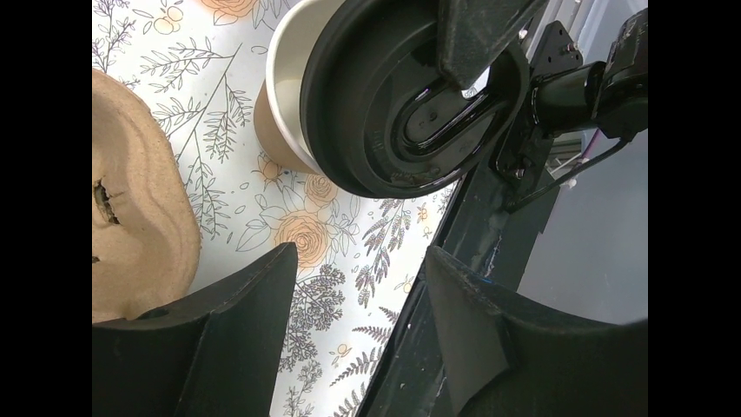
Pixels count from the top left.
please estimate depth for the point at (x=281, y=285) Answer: The point at (x=281, y=285) sits about 4.9 inches away.
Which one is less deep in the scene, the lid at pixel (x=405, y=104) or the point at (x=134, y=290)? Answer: The lid at pixel (x=405, y=104), I think.
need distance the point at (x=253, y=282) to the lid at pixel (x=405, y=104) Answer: 2.9 inches or so.
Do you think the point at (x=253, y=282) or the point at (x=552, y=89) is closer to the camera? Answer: It's the point at (x=253, y=282).
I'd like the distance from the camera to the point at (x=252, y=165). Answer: It's about 8.7 inches away.
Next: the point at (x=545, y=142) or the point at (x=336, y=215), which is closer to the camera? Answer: Pretty sure it's the point at (x=336, y=215).
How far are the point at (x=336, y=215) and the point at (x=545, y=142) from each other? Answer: That's roughly 10.3 inches.
